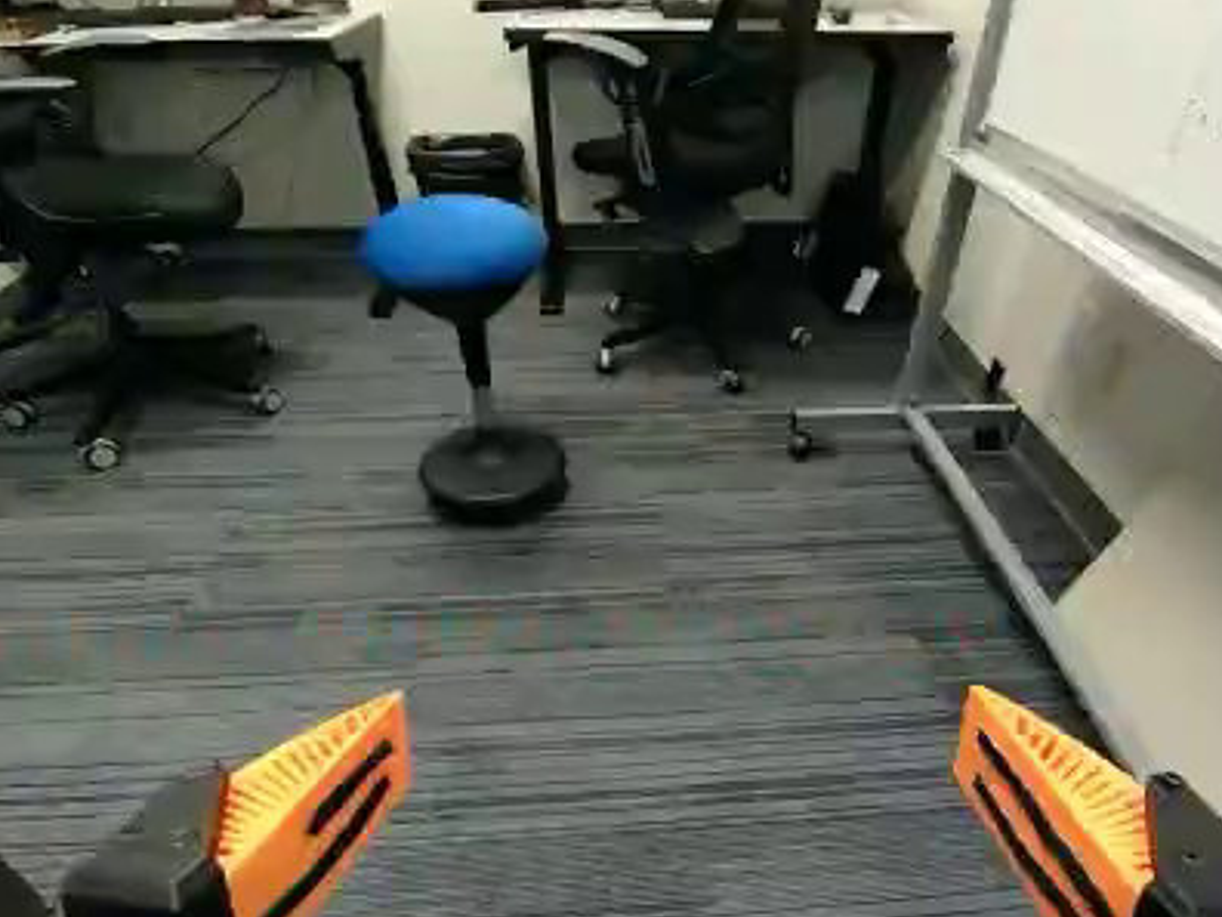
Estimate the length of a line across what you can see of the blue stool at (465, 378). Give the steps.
Actual span ~ 60.8 cm
Opposite edges: (448, 194), (479, 520)
Apparent span = sqrt((479 - 448)**2 + (520 - 194)**2) = 327 px
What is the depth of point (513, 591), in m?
1.429
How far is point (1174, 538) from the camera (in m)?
1.135
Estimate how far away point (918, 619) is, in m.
1.386
